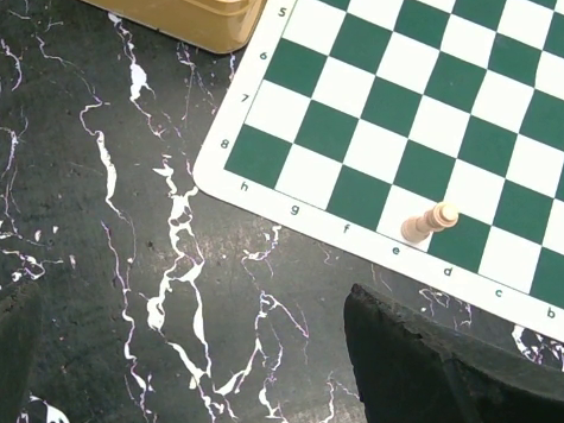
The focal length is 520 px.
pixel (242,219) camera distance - 344 millimetres
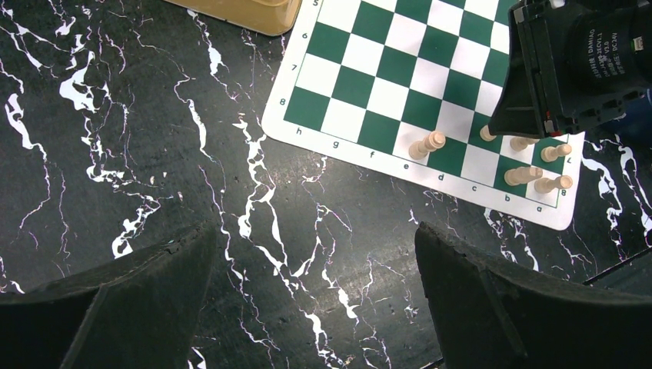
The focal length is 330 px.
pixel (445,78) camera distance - 346 millimetres
